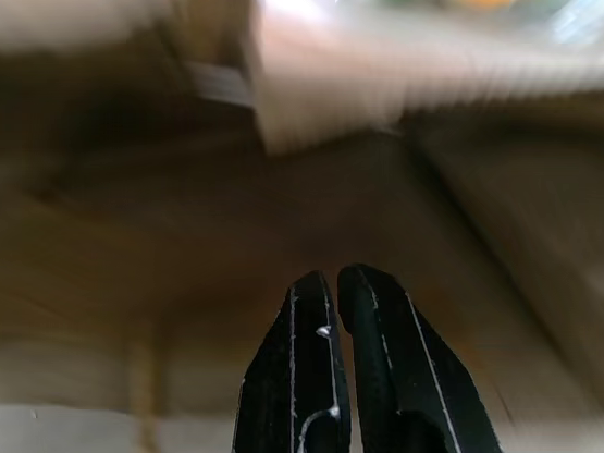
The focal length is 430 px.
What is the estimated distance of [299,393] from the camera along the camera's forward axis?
0.061 meters

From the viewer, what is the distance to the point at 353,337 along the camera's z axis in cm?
8.0

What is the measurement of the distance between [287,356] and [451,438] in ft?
0.083

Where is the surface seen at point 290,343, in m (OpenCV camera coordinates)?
(-0.002, 0.019, 0.068)

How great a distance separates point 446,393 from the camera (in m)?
0.062

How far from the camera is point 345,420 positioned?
61 millimetres

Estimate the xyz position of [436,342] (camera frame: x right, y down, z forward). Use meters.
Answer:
(0.022, 0.019, 0.070)

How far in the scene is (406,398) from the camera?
0.198 feet

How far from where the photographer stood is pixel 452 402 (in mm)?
61

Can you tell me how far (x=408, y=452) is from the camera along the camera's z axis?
0.060 metres

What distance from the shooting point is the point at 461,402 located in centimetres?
6.1

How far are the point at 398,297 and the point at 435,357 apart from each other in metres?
0.014

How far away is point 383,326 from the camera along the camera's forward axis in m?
0.071

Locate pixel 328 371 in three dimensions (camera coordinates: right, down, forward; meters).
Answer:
(0.004, 0.022, 0.064)
